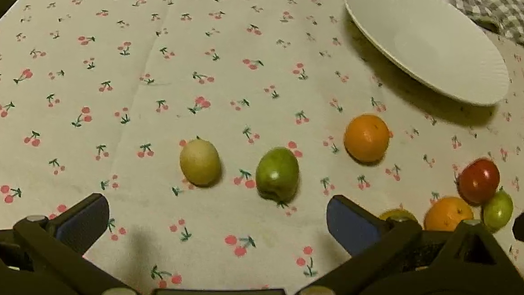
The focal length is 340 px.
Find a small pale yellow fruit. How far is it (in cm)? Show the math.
Location: (200, 166)
Endpoints: (190, 140), (209, 185)
Size in the image = sqrt((209 - 190)^2 + (185 - 140)^2) = 49 px
Physical size ≈ 3.0 cm
Depth = focal length * physical size / size in the image = 340 * 3.0 / 49 = 20.8 cm
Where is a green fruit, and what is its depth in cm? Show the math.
Location: (278, 170)
Endpoints: (273, 199), (281, 147)
Size in the image = sqrt((281 - 273)^2 + (199 - 147)^2) = 53 px
Physical size ≈ 3.3 cm
Depth = focal length * physical size / size in the image = 340 * 3.3 / 53 = 21.2 cm
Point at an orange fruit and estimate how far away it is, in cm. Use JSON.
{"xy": [366, 137], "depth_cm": 21.9}
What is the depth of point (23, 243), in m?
0.078
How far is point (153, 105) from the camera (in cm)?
24.8
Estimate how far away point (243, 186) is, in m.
0.214
